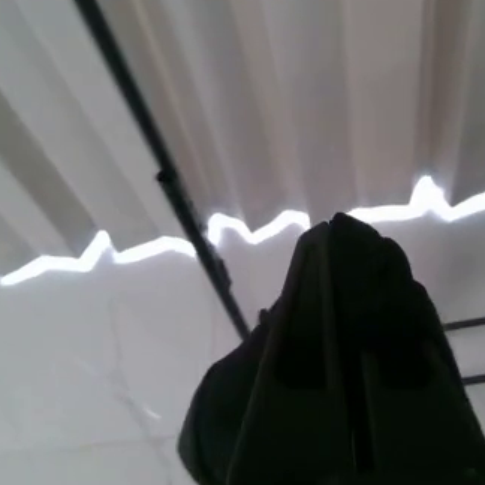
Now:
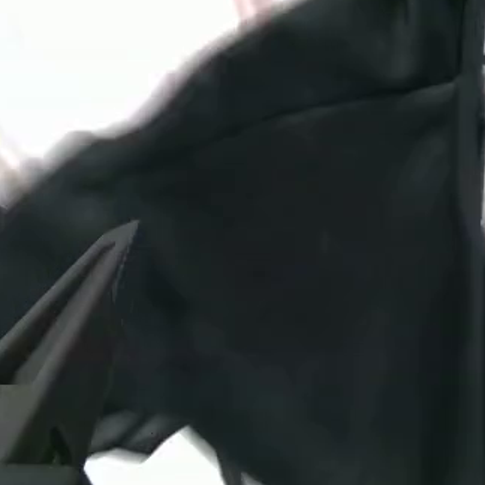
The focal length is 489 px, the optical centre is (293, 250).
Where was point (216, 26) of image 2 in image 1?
out of view
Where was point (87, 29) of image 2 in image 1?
out of view
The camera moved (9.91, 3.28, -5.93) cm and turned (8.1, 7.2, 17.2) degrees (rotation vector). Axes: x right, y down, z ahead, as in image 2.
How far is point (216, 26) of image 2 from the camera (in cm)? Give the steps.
In image 1: out of view, so can't triangulate
Estimated depth ≈ 92.5 cm
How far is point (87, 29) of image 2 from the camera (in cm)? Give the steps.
In image 1: out of view, so can't triangulate
Estimated depth ≈ 85.1 cm
